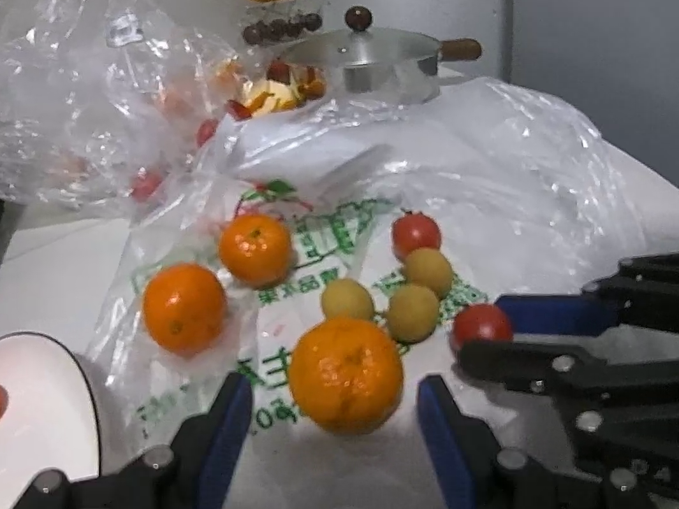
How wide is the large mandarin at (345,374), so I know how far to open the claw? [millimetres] 43 millimetres
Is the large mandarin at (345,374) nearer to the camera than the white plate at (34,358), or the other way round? The large mandarin
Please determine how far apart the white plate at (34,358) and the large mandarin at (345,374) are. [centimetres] 17.5 centimetres
